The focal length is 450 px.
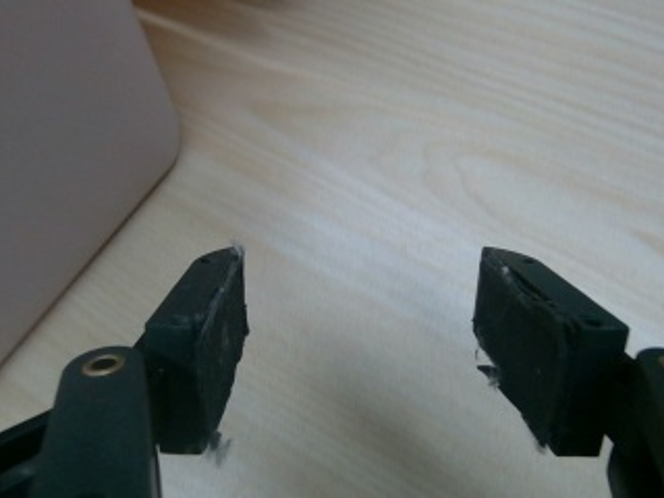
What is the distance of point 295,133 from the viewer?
18.5 cm

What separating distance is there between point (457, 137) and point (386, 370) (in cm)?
9.9

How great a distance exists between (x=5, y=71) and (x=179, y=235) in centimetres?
7.5

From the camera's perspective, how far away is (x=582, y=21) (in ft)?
0.705

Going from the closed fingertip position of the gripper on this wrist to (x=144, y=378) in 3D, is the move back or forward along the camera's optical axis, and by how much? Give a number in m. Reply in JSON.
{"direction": "back", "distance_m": 0.050}

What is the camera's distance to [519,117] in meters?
0.188

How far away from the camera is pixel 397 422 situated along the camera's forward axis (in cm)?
13.5

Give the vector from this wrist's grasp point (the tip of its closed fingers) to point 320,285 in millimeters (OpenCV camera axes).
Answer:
(-10, 6, 42)

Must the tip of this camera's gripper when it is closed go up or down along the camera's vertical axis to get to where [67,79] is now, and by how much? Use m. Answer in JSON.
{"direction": "up", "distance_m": 0.051}

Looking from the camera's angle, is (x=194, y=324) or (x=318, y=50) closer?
(x=194, y=324)

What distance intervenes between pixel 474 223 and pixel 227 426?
109 millimetres

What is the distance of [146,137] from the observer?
15.5 cm

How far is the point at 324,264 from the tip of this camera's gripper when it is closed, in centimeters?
4.6

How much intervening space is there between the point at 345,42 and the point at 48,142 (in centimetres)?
13.9

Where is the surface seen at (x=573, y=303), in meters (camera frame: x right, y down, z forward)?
(0.040, 0.009, 0.075)

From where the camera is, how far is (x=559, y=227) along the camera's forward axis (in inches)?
6.49

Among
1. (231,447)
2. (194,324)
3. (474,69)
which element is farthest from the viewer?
(474,69)

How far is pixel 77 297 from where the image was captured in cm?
15.2

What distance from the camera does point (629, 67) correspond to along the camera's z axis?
201mm

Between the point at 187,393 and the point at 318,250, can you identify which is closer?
the point at 187,393

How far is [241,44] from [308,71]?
36mm

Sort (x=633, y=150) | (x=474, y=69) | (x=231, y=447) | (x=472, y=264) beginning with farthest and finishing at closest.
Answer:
1. (x=474, y=69)
2. (x=633, y=150)
3. (x=472, y=264)
4. (x=231, y=447)

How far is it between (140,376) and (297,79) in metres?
0.165

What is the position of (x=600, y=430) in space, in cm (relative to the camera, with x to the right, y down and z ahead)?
(4.3, 2.9, 7.3)

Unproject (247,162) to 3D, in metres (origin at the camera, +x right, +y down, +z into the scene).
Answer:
(-0.033, -0.034, 0.178)

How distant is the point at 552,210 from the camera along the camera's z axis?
0.168 meters

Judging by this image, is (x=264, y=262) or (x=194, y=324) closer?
(x=194, y=324)
